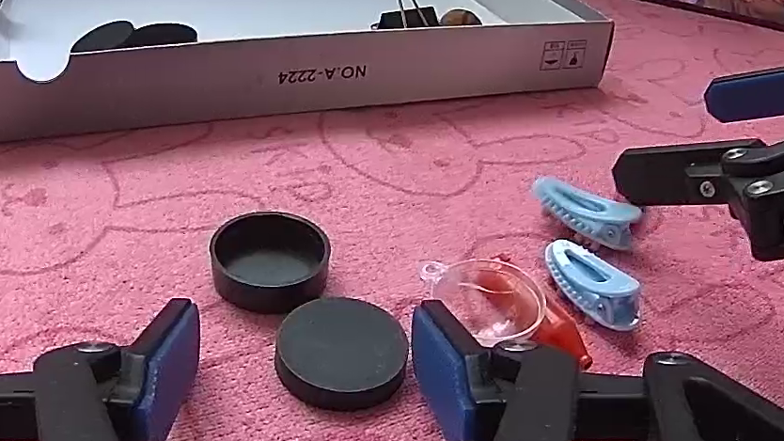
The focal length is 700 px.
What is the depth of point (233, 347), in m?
0.181
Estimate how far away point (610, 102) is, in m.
0.330
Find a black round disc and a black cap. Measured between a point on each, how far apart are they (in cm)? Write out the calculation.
Black round disc: at (343, 352), depth ~ 17.1 cm
Black cap: at (270, 259), depth ~ 20.3 cm
Offset across the image ~ 2.7 cm
Depth offset = 20.3 - 17.1 = 3.2 cm
Distance = sqrt(offset across the image**2 + depth offset**2) = sqrt(2.7**2 + 3.2**2) = 4.2 cm
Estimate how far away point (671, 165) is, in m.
0.201
